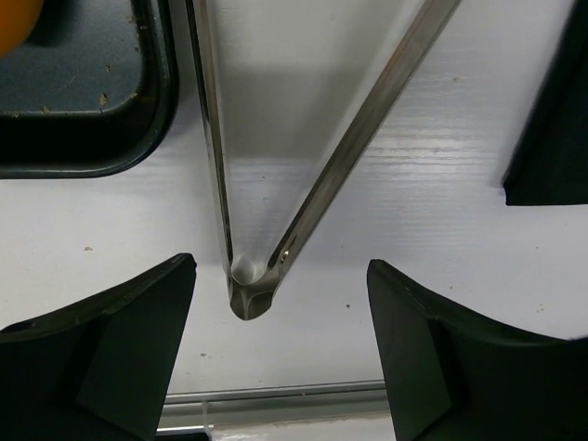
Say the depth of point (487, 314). Approximately 239 mm.
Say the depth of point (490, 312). Approximately 238 mm.
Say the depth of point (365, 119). Approximately 154 mm.
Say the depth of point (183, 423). Approximately 284 mm.
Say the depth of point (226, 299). Approximately 212 mm.
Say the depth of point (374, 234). Approximately 192 mm.
